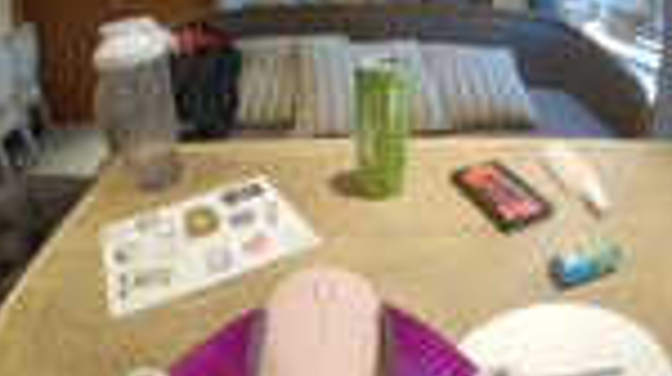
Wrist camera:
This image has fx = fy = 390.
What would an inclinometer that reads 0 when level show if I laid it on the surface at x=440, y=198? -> 0°
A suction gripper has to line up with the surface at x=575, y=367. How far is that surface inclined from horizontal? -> 1°
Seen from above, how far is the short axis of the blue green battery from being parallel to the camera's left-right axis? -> 84°
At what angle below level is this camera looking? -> 33°
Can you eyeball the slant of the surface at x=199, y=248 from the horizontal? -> 2°
